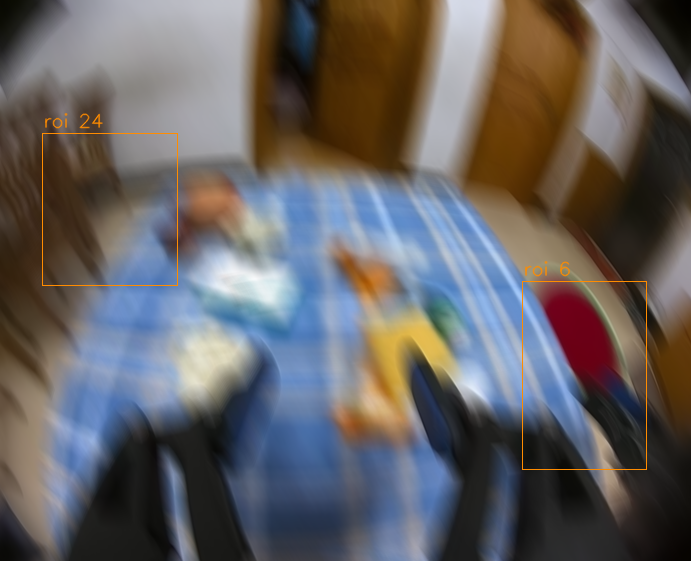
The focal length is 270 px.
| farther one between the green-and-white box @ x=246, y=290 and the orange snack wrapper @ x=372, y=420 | green-and-white box |
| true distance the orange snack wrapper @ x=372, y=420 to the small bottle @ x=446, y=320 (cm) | 11 |
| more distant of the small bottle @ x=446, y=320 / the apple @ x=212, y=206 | apple |
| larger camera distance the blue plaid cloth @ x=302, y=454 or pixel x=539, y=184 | pixel x=539, y=184 |
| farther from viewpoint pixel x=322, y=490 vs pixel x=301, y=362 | pixel x=301, y=362 |
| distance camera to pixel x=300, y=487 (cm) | 14 |
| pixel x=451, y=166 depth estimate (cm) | 154 |
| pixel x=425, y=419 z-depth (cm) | 8 |
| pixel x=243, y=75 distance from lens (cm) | 101 |
